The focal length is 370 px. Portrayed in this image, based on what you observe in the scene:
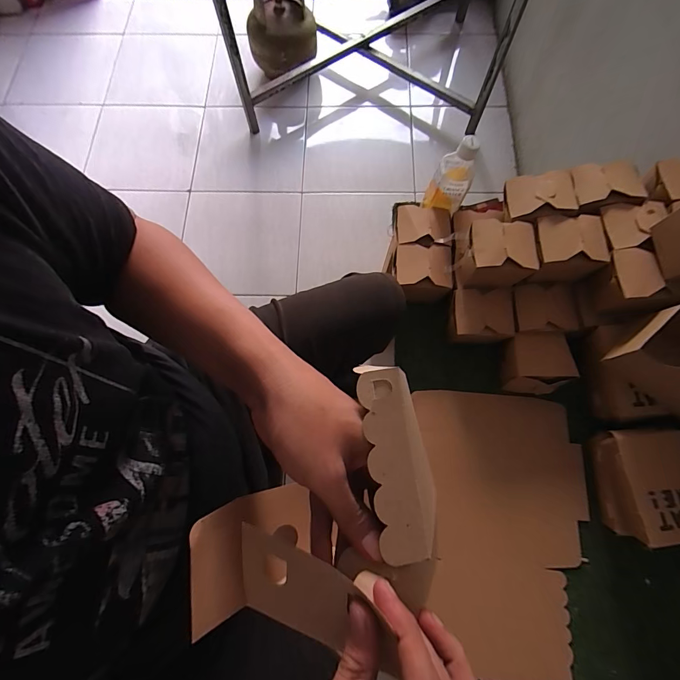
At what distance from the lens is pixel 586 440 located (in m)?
0.62

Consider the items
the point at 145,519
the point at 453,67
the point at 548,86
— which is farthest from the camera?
the point at 453,67

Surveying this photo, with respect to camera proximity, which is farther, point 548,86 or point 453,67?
point 453,67

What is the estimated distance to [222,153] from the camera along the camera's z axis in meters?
1.46

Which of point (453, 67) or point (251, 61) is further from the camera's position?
point (453, 67)

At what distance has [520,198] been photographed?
0.59 meters

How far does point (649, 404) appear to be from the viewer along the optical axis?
0.55 m

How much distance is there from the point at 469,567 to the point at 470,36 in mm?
1988

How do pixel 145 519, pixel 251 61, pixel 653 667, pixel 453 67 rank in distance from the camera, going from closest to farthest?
pixel 145 519 < pixel 653 667 < pixel 251 61 < pixel 453 67

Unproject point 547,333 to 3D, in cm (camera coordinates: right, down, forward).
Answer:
(34.9, -1.0, 62.0)

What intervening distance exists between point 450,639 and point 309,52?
1.71 m

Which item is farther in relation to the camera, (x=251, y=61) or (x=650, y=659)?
(x=251, y=61)

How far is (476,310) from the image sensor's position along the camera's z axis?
0.64 metres

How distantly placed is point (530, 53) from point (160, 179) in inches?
54.22

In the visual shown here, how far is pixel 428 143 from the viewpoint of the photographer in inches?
60.96

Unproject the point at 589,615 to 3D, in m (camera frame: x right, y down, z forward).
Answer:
(0.385, 0.425, 0.569)

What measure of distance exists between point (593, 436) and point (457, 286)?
335 mm

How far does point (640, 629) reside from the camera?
1.861 ft

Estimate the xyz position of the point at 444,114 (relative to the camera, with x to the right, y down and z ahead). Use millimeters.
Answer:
(412, -883, 1445)

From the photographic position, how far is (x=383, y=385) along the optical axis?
0.25m

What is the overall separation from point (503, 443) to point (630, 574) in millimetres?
269

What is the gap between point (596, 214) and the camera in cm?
58.7
